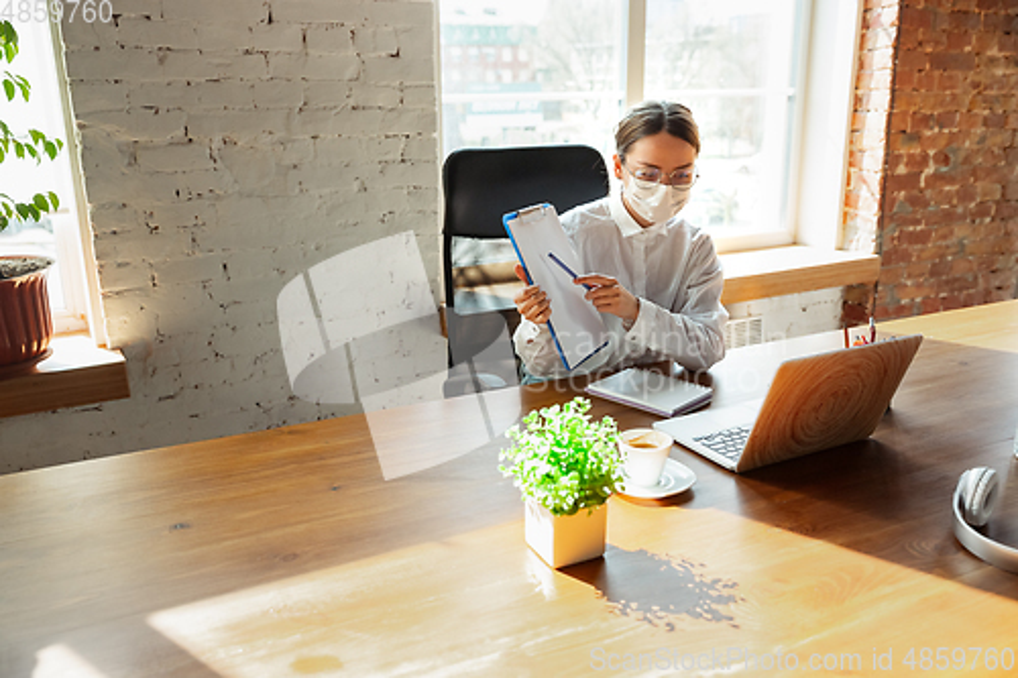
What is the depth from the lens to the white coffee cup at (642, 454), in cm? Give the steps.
Edges: (646, 428), (646, 487)
Actual span parallel to the image plane ≈ 7.8 cm
Span in the image = 487 − 428 = 59 px
Focal length ≈ 790 px
Distance from the camera = focal length × actual span / span in the image = 790 × 7.8 / 59 = 104.4 cm
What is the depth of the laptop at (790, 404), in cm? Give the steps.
Edges: (653, 426), (915, 356)
Actual span parallel to the image plane ≈ 38.8 cm
Span in the image = √((915 − 653)² + (426 − 356)²) = 271 px
Distance from the camera = focal length × actual span / span in the image = 790 × 38.8 / 271 = 113.1 cm
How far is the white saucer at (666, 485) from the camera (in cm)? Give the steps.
Edges: (626, 495), (690, 468)
Actual span parallel to the image plane ≈ 9.4 cm
Span in the image = √((690 − 626)² + (495 − 468)²) = 69 px
Distance from the camera = focal length × actual span / span in the image = 790 × 9.4 / 69 = 107.6 cm
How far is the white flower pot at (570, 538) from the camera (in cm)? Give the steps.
Edges: (524, 534), (606, 534)
Actual span parallel to the image plane ≈ 9.2 cm
Span in the image = 606 − 524 = 82 px
Distance from the camera = focal length × actual span / span in the image = 790 × 9.2 / 82 = 88.6 cm
